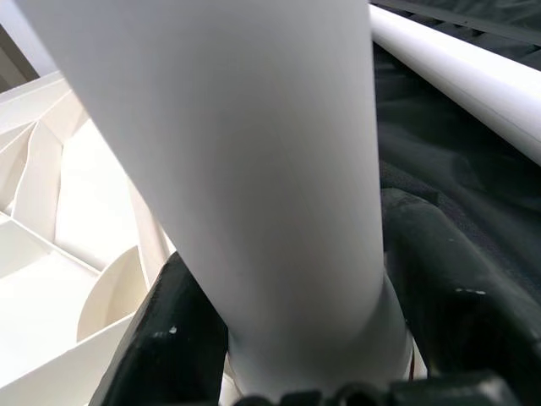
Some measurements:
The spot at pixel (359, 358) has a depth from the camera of 0.066 m.
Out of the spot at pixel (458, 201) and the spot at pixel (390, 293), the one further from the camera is the spot at pixel (458, 201).
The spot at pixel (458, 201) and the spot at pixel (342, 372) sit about 0.145 m from each other.
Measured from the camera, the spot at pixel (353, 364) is 0.066 m away.
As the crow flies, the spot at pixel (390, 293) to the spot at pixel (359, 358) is 0.014 m.
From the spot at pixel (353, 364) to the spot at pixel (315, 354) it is 0.009 m.
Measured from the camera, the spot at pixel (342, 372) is 0.066 m away.
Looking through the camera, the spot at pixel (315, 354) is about 0.063 m away.
